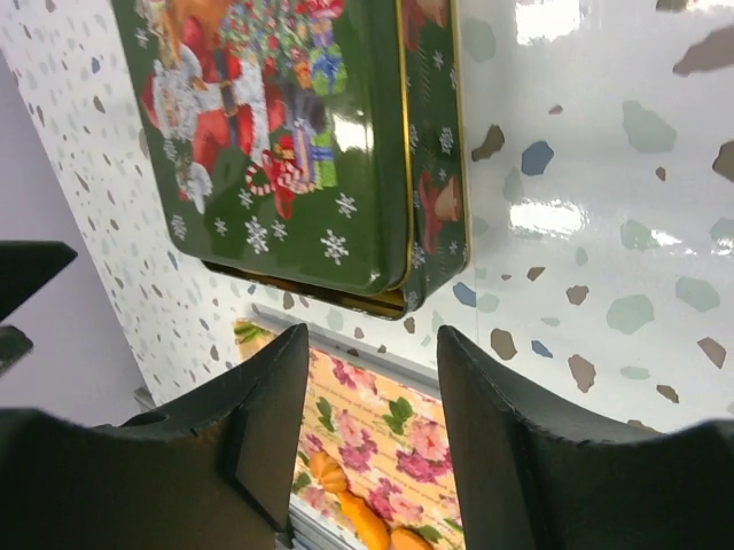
| the spot at (x=159, y=289)-the spot at (x=432, y=68) closer to camera | the spot at (x=432, y=68) |
| true distance the spot at (x=159, y=289) to the spot at (x=266, y=367) | 46.2 cm |
| distance the spot at (x=109, y=173) to the spot at (x=333, y=162) | 40.4 cm |
